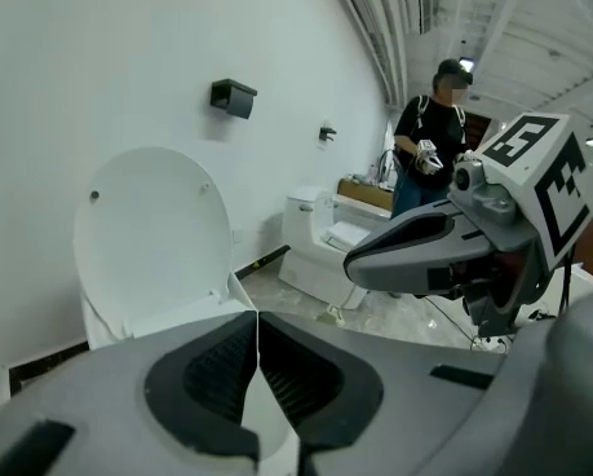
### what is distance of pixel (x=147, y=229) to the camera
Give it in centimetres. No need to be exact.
~35 centimetres

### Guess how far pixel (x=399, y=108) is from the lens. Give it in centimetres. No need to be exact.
~417 centimetres

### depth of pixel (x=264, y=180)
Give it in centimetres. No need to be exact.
~114 centimetres

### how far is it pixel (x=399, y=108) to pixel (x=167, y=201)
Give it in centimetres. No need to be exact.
~572 centimetres

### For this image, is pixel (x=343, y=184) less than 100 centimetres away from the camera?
no

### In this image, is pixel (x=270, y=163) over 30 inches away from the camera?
yes

